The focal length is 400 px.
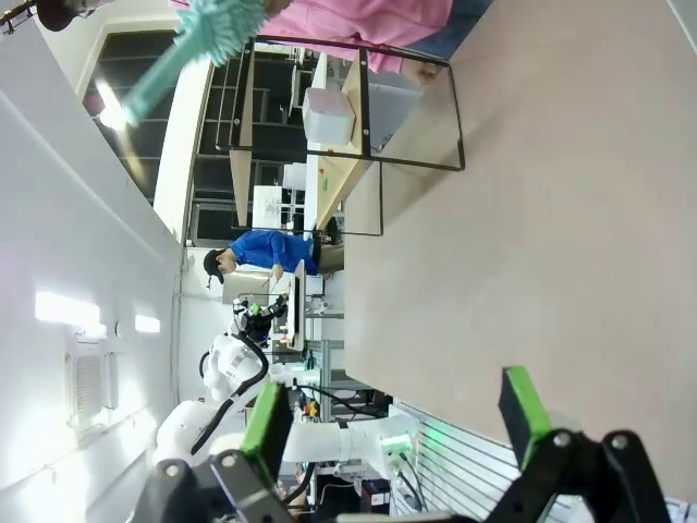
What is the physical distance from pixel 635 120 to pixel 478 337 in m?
0.35

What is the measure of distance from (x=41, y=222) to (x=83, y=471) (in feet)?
6.26

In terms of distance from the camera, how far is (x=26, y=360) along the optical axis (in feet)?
6.08

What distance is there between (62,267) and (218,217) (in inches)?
160.10

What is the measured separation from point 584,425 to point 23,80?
2.69 meters

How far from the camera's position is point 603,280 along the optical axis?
0.997 feet

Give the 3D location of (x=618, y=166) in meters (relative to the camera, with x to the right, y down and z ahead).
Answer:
(0.247, -0.094, 0.282)

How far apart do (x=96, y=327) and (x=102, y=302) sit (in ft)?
0.89

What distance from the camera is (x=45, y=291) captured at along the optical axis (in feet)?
6.99

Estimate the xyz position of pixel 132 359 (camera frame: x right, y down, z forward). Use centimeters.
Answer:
(-224.7, 94.4, 382.0)

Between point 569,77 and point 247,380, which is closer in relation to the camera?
point 569,77

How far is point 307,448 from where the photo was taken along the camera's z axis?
92.9cm

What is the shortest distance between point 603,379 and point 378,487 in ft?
7.37

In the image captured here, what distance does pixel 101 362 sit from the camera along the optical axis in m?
3.03

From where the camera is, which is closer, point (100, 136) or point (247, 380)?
point (247, 380)

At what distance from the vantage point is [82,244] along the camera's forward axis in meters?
2.70

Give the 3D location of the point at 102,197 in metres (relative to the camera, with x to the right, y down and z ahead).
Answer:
(-2.093, -0.652, 3.031)

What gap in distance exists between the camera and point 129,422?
354.3 cm

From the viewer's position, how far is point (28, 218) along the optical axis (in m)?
1.90

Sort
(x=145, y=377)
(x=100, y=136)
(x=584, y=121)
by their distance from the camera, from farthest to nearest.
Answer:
(x=145, y=377)
(x=100, y=136)
(x=584, y=121)

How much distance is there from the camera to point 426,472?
0.90m

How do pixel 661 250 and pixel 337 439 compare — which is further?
pixel 337 439

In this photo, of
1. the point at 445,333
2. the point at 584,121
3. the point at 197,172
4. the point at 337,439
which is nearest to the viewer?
the point at 584,121
